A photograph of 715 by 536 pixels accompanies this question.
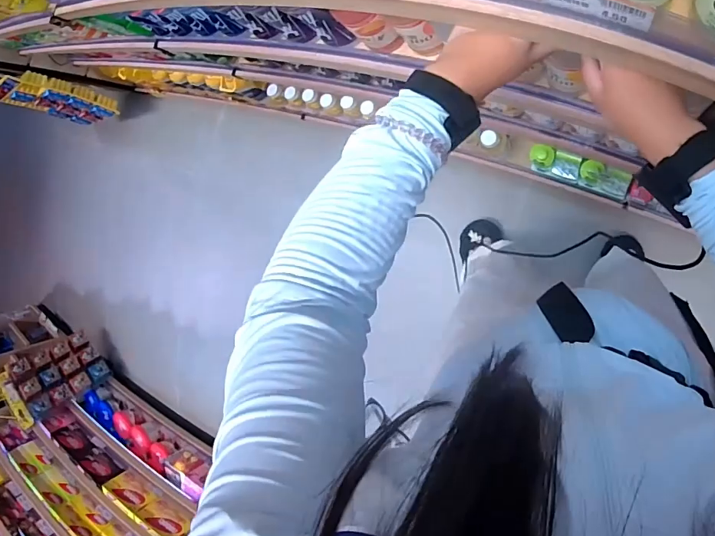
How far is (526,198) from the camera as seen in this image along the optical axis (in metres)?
1.42

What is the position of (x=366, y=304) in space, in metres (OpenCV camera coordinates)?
(0.006, 0.025, 0.332)

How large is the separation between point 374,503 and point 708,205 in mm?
303

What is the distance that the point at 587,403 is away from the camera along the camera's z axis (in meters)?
0.21

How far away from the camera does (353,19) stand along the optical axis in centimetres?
54.0

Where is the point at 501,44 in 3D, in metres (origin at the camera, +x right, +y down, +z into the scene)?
(0.106, -0.187, 0.344)

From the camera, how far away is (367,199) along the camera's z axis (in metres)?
0.33

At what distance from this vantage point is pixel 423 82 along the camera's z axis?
36.6cm

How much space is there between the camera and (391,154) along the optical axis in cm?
33.7

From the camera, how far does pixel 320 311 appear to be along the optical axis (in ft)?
0.98

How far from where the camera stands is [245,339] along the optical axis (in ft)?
0.94

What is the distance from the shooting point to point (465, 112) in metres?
0.36

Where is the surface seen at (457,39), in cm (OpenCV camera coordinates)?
(7.2, -19.6, 36.3)
